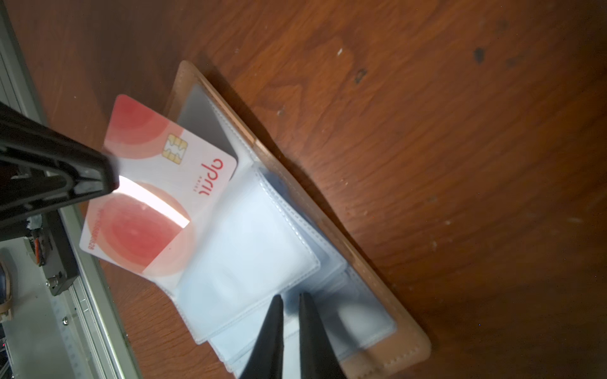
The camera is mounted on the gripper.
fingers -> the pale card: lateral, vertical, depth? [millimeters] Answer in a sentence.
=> Move 64 millimeters left, 41 millimeters up and 31 millimeters forward.
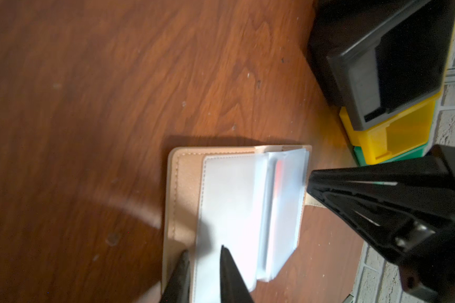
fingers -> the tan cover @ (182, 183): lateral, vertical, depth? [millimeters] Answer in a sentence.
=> Move 11 millimeters left, 37 millimeters up and 12 millimeters forward.
